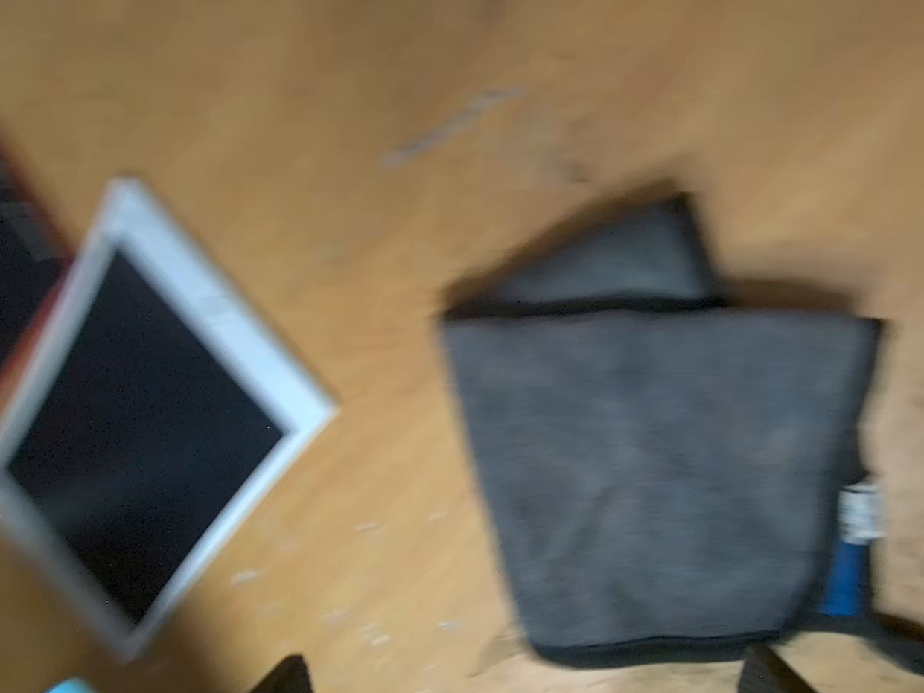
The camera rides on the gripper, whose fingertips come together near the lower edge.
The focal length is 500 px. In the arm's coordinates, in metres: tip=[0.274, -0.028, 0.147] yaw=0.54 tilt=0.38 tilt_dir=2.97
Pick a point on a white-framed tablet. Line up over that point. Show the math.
White-framed tablet: at (165, 411)
Going straight down, the gripper lands at: (592, 464)
Gap right in the picture ≈ -0.251 m
Gap up in the picture ≈ -0.004 m
Picture right, in the arm's axes = (cos(yaw), sin(yaw)) = (cos(0.54), sin(0.54)) = (0.858, 0.514)
Picture up, in the arm's axes = (-sin(yaw), cos(yaw)) = (-0.514, 0.858)
Move = gap right * picture right + gap up * picture up = -0.251 * (0.858, 0.514) + (-0.004) * (-0.514, 0.858) = (-0.213, -0.132) m
Target = tip + move = (0.274, -0.028) + (-0.213, -0.132) = (0.061, -0.160) m
Length of the move = sqrt((-0.213)^2 + (-0.132)^2) = 0.251 m
Lined up already (within 0.02 m)? 0.251 >= 0.02, so no
